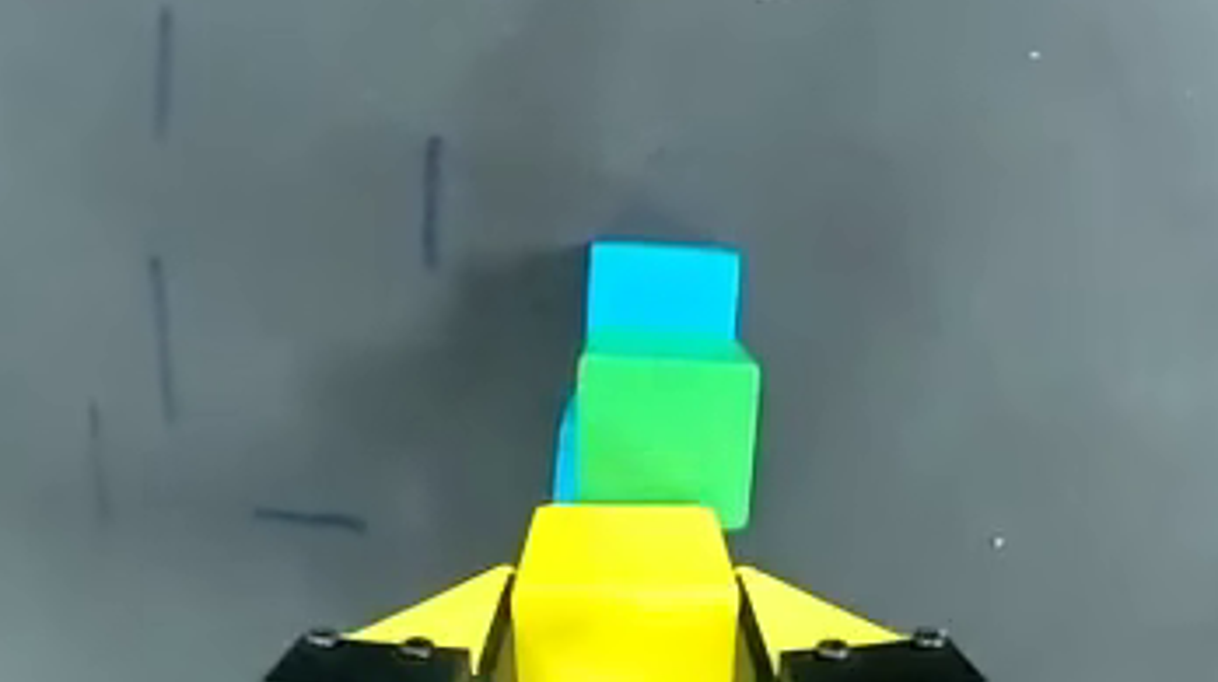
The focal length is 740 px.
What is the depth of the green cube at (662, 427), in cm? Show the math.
Real size ~ 2.9 cm
Opposite edges: (578, 421), (752, 435)
Size in pixels = sqrt((752 - 578)**2 + (435 - 421)**2) = 175 px
Distance from the camera = focal length * real size / size in pixels = 740 * 2.9 / 175 = 12.3 cm
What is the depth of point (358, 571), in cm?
18.7
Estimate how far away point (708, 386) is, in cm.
11.9
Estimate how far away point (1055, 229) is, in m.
0.17
